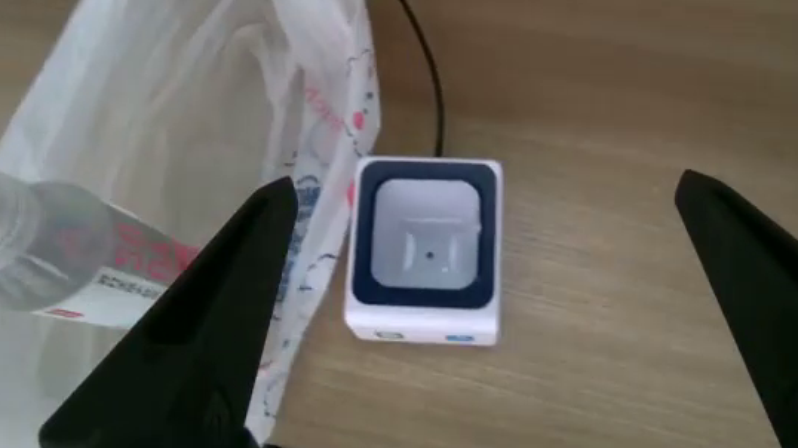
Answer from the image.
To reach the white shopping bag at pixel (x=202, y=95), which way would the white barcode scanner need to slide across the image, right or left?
left
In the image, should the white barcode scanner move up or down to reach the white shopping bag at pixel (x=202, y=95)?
up
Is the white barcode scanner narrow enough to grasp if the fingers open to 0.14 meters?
yes
